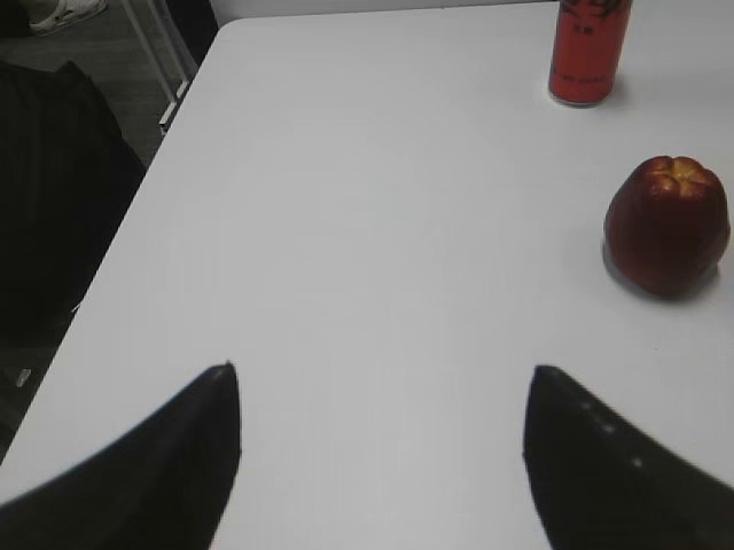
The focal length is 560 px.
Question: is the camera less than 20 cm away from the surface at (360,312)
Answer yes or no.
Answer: no

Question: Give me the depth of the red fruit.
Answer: 32.5 cm

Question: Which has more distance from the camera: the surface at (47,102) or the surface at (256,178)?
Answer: the surface at (47,102)

